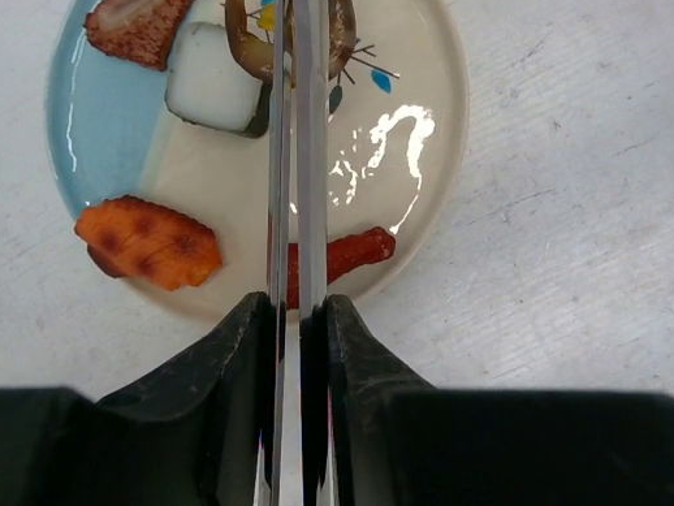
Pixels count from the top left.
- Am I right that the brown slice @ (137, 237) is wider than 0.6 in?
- yes
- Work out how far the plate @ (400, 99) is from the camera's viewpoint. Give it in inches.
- 9.2 in
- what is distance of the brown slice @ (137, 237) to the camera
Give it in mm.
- 242 mm
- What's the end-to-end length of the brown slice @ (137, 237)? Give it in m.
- 0.074 m
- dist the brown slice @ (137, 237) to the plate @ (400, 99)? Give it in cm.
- 13.9 cm
